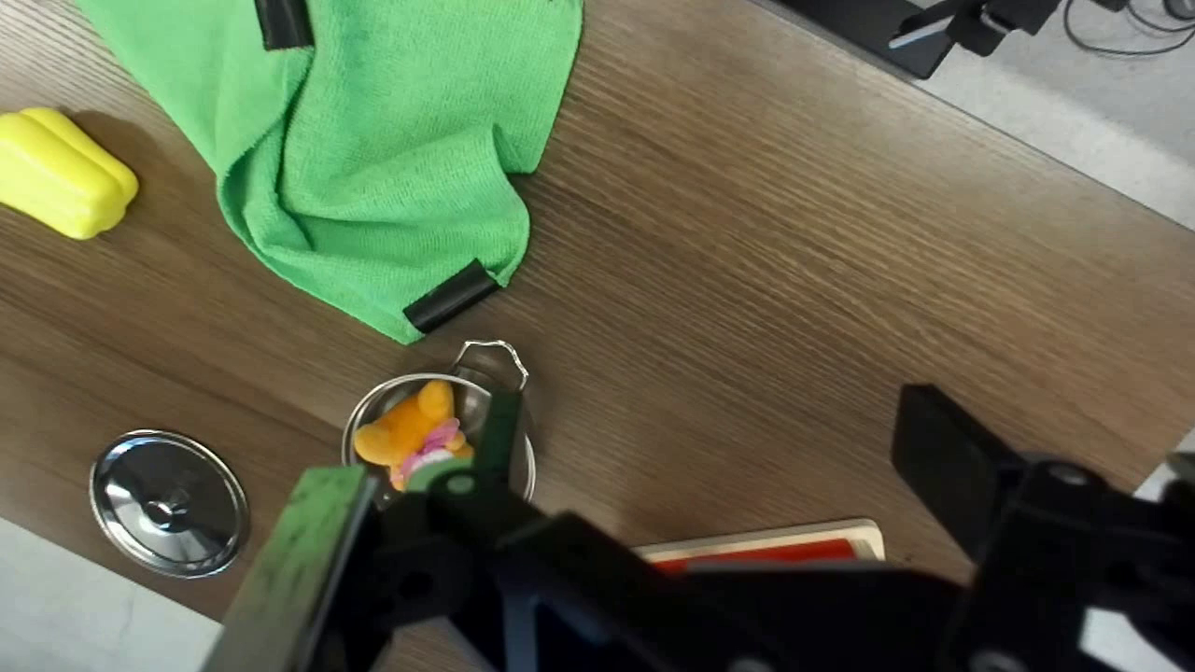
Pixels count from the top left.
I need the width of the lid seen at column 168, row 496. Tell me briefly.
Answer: 9.8 cm or so.
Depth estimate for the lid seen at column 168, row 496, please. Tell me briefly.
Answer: Somewhere near 40.9 cm.
